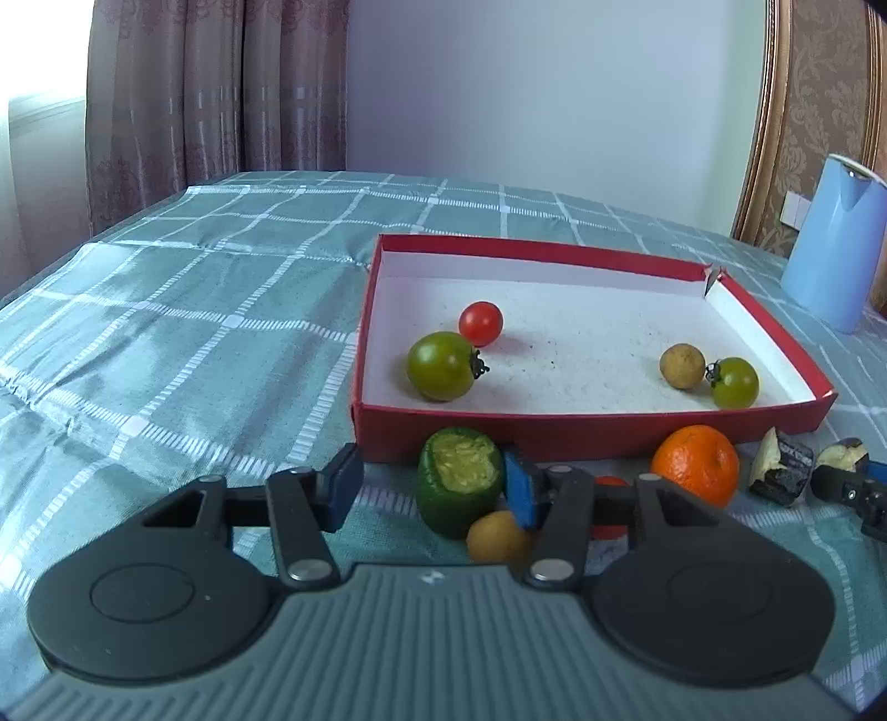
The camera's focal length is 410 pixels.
[request] What is the depth value of the red cherry tomato at [482, 321] (centimetres)? Tell me briefly.
[reply] 23.8 cm, roughly.
[request] Let's figure out how wide the green tomato at [444, 364] is. [centimetres] Tell me briefly.
[reply] roughly 3.4 cm
[request] The green tomato at [444, 364] — depth (centimetres)? Tell me briefly.
[reply] About 19.4 cm from the camera.
[request] How far away from the viewer does the orange fruit at [697, 456] sit (centimetres)? Tell me briefly.
[reply] 14.5 cm, roughly.
